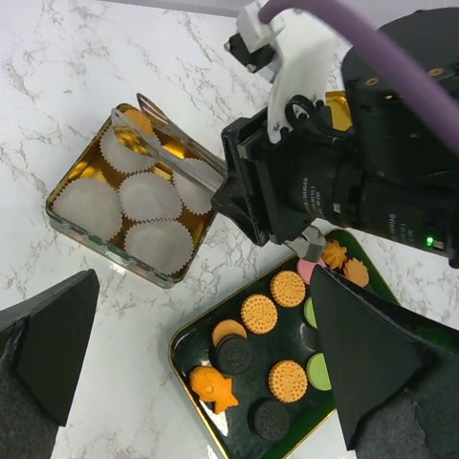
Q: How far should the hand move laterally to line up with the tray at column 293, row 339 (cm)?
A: 11 cm right
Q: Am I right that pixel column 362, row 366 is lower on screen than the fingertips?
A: yes
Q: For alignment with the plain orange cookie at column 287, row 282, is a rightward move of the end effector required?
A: yes
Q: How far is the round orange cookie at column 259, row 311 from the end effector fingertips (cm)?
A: 34 cm
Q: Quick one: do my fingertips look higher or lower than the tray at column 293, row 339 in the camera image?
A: higher
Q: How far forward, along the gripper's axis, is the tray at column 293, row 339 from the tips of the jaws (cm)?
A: 12 cm
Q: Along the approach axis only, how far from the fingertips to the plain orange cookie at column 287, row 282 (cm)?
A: 18 cm
